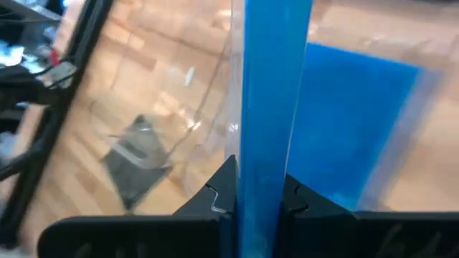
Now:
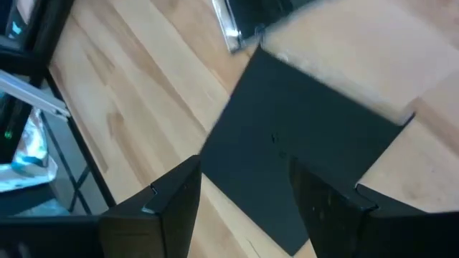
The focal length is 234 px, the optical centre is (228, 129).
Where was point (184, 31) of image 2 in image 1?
[103, 198]
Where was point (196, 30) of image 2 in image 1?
[108, 197]
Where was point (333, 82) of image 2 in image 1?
hidden
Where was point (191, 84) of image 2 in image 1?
hidden
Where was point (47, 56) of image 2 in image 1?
[22, 218]
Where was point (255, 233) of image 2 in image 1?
out of view
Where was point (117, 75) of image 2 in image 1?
hidden
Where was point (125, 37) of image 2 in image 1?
[73, 202]
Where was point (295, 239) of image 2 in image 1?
out of view
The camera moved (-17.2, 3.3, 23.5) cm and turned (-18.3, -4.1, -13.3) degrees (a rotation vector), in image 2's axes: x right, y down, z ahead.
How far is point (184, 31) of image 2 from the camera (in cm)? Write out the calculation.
Same point in image 1: (103, 198)
Lens distortion: small
Without the rotation = (103, 198) rotated by (18.3, 4.1, 13.3) degrees = (123, 94)
Parallax in y = 94 - 31 = 63 px
Pixels from centre = 94 - 129 = -35 px
Depth = (focal length · move down - pixels from centre · move ahead) / parallax = (234 · 3.3 - (-35) · 23.5) / 63 = (772.2 - (-822.5)) / 63 = 1594.7 / 63 = 25.3 cm
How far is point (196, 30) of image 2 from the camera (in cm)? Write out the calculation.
Same point in image 1: (108, 197)
Lens distortion: small
Without the rotation = (108, 197) rotated by (18.3, 4.1, 13.3) degrees = (127, 94)
Parallax in x = 127 - 196 = -69 px
Pixels from centre = 127 - 228 = -101 px
Depth = (focal length · move right - pixels from centre · move ahead) / parallax = (234 · (-17.2) - (-101) · 23.5) / (-69) = (-4024.8 - (-2373.5)) / (-69) = -1651.3 / (-69) = 23.9 cm
